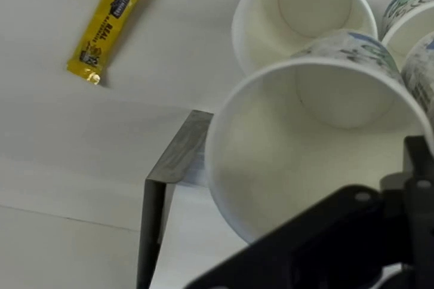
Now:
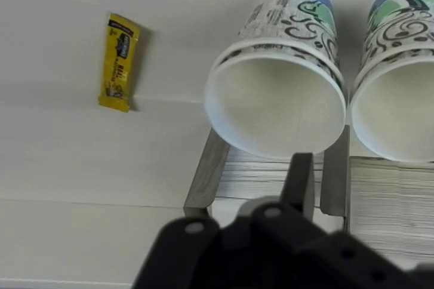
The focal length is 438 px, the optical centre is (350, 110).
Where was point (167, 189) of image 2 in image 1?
[105, 198]
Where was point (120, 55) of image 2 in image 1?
[113, 14]
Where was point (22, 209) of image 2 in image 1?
out of view
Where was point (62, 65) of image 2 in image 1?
[40, 17]
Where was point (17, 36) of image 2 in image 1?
out of view
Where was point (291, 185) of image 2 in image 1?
on the gripper
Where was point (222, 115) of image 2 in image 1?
[238, 47]
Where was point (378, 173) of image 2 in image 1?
hidden
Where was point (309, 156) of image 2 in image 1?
on the gripper
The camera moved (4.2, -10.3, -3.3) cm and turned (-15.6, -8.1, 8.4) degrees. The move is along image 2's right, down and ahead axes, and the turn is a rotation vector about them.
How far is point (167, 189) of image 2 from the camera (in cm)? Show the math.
Same point in image 1: (105, 198)
Lens distortion: small
With the camera's turn undone = (105, 198) rotated by (15.6, 8.1, -8.4) degrees = (191, 104)
Parallax in y = 104 - 189 = -85 px
Pixels from centre = 104 - 110 = -6 px
Depth = (focal length * move down - pixels from centre * move ahead) / parallax = (438 * (-10.3) - (-6) * (-3.3)) / (-85) = (-4511.4 - 19.8) / (-85) = -4531.2 / (-85) = 53.3 cm
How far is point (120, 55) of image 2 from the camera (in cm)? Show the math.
Same point in image 1: (113, 14)
Lens distortion: small
With the camera's turn undone = (113, 14) rotated by (15.6, 8.1, -8.4) degrees = (151, -77)
Parallax in y = -77 - 55 = -132 px
Pixels from centre = -77 - 110 = -187 px
Depth = (focal length * move down - pixels from centre * move ahead) / parallax = (438 * (-10.3) - (-187) * (-3.3)) / (-132) = (-4511.4 - 617.1) / (-132) = -5128.5 / (-132) = 38.9 cm
